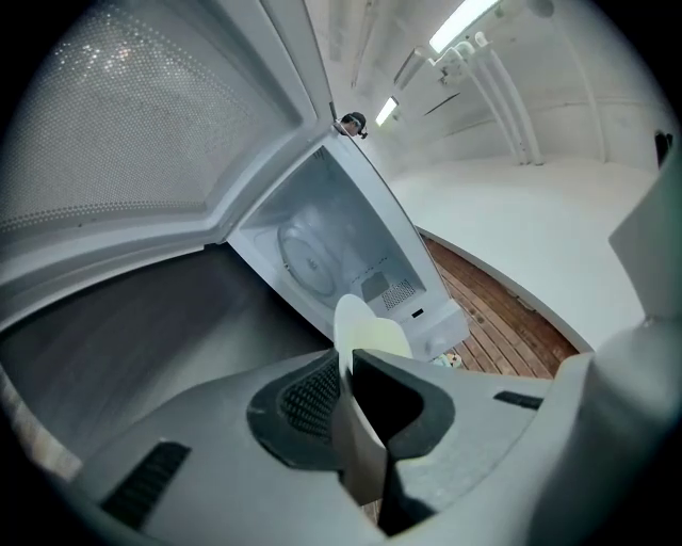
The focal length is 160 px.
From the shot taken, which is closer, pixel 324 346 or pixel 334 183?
pixel 324 346

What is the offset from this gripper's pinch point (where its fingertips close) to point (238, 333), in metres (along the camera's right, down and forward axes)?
(-0.141, 0.027, 0.067)

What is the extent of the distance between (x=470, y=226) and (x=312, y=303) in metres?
1.33

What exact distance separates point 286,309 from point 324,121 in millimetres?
288

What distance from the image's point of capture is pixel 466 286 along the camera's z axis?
2.888ft

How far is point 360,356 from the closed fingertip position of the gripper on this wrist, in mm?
15

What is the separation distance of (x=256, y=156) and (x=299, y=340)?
0.27 m

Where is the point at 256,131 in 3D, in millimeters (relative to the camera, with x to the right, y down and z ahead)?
(-76, -122, 105)

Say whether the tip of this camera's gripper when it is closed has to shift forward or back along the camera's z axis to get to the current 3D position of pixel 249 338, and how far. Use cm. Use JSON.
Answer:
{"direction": "forward", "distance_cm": 7.7}

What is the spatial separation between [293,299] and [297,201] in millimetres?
287

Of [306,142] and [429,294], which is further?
[429,294]

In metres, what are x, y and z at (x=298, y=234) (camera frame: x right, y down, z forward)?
(-0.119, -0.099, 0.424)

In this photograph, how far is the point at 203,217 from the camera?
151 mm

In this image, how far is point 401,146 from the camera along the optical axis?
11.289 ft

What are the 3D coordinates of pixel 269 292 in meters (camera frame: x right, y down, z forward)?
(-0.129, 0.039, 0.268)

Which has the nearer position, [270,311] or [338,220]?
[270,311]

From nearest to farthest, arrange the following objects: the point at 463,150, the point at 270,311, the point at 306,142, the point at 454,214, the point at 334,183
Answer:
the point at 306,142, the point at 270,311, the point at 334,183, the point at 454,214, the point at 463,150

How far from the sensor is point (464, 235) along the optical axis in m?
1.02

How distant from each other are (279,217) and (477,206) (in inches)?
61.62

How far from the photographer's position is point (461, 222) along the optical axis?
1.12m

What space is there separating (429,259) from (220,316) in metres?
0.31

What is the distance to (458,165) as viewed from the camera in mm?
1933

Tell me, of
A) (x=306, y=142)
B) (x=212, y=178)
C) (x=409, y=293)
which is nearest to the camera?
(x=212, y=178)

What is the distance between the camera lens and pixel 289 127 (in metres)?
0.12

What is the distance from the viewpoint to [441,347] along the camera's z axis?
0.826 ft

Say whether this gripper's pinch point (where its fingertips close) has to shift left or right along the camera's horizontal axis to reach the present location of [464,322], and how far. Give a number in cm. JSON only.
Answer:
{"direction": "right", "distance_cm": 21.6}

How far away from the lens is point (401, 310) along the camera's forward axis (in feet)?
0.91
